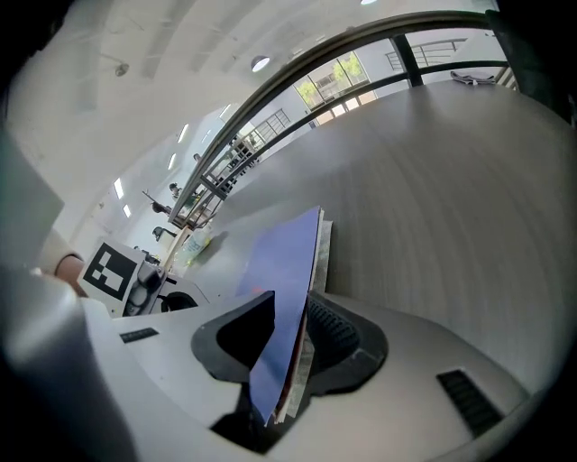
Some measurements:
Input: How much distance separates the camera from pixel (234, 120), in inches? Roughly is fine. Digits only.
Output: 22
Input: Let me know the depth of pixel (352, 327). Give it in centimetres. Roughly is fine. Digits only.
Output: 6
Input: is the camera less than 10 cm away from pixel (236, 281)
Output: no
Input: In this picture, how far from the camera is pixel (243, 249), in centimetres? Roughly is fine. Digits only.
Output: 25
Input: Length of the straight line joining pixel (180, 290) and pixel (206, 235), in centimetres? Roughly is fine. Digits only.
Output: 25
